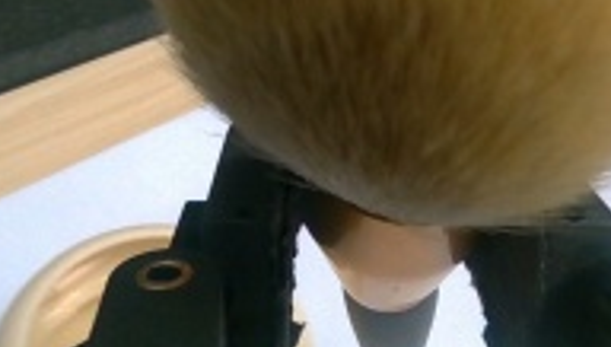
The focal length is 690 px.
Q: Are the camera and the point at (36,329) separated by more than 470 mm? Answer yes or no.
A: no
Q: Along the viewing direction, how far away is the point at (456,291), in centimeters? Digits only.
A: 37.6
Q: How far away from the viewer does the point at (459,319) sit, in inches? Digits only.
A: 14.3
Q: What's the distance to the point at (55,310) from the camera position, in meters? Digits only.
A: 0.244
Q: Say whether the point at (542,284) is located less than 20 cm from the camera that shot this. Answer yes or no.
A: yes
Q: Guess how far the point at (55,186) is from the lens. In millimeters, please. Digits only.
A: 386
